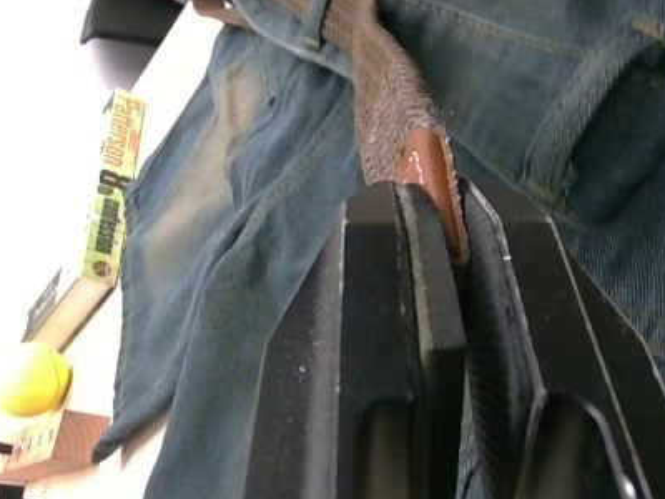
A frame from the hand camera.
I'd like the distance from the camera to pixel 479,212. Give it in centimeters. The depth is 8.0 centimeters.
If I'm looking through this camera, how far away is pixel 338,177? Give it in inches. About 12.0 inches from the camera.
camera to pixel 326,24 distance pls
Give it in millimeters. Pixel 326,24 sits about 287 millimeters away.
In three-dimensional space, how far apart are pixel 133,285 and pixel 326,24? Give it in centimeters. Best guess: 31.0 centimeters.
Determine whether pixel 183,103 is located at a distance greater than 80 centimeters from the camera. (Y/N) N.
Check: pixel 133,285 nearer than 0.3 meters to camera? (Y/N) N.
